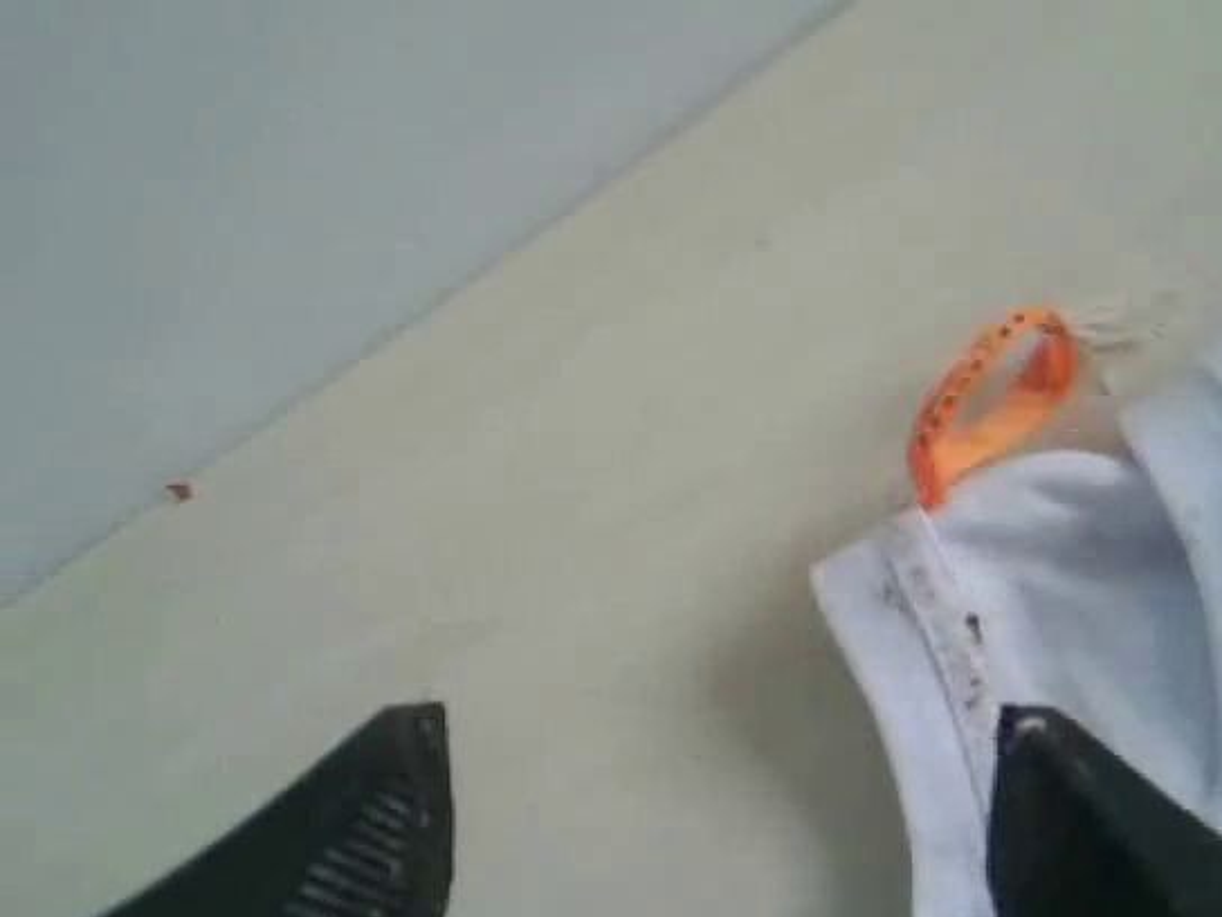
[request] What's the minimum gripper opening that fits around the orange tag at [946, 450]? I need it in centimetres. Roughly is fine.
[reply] 2 centimetres
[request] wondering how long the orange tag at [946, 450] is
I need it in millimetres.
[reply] 46 millimetres
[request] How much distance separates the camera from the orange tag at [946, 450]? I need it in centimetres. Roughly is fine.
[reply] 24 centimetres
